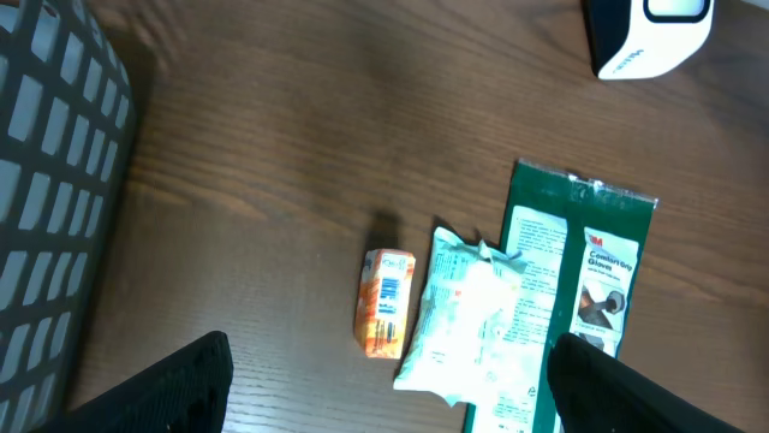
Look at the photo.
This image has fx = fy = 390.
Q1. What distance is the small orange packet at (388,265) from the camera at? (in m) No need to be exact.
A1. Approximately 0.28 m

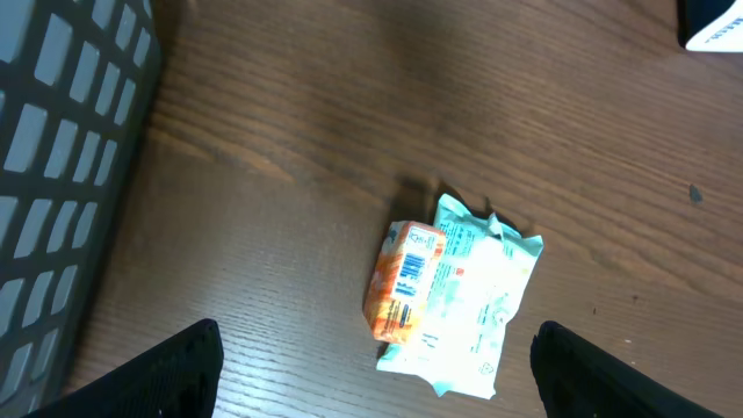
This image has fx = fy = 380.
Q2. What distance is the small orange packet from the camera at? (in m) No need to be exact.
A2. Approximately 0.23 m

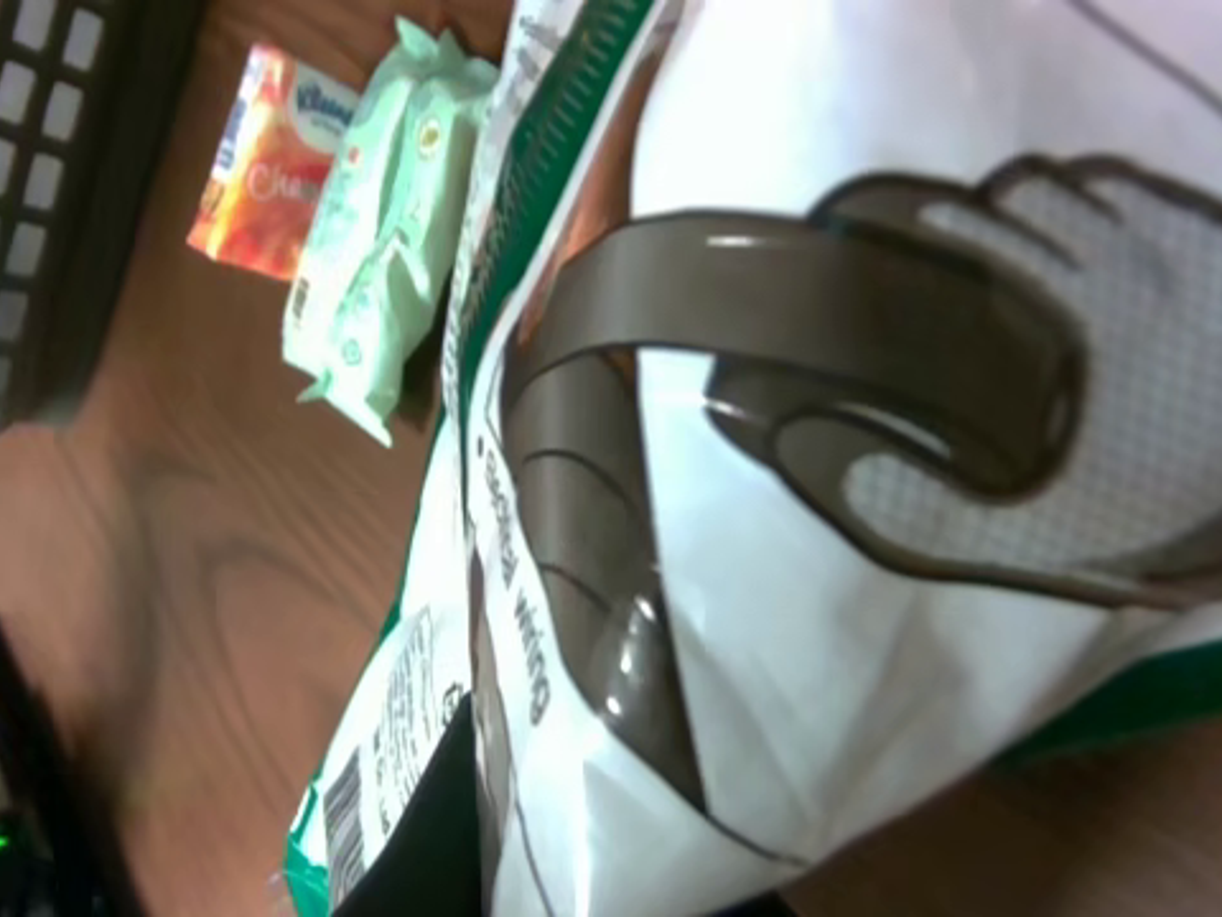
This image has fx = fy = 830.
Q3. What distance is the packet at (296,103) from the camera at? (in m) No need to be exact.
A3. Approximately 0.28 m

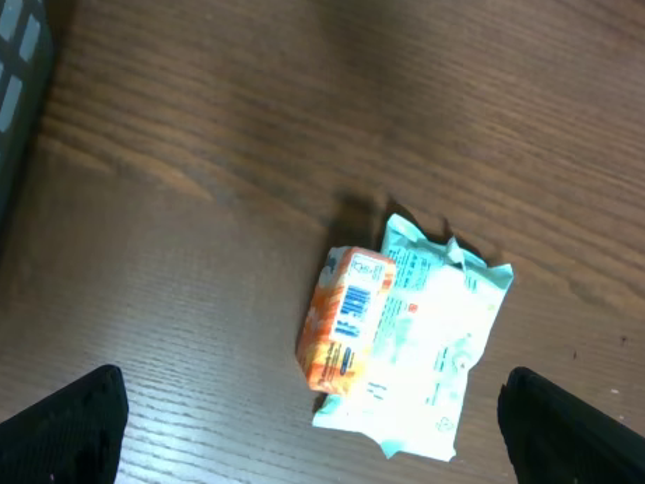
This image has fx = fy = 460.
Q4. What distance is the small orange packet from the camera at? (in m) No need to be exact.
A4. Approximately 0.23 m

